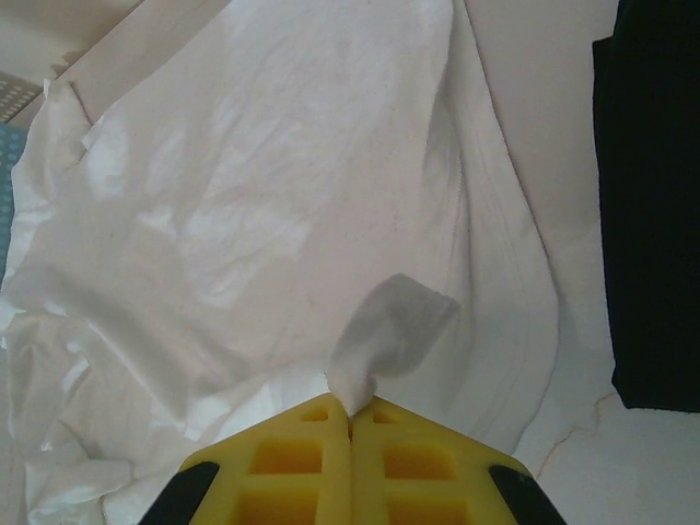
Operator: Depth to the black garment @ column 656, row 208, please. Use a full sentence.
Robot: The camera is separated from the black garment @ column 656, row 208 by 148 millimetres.
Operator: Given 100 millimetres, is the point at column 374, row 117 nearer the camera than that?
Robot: No
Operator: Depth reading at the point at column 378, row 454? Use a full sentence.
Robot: Relative to the camera, the point at column 378, row 454 sits at a depth of 68 millimetres.
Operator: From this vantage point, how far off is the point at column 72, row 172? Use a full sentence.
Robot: The point at column 72, row 172 is at a depth of 511 millimetres.
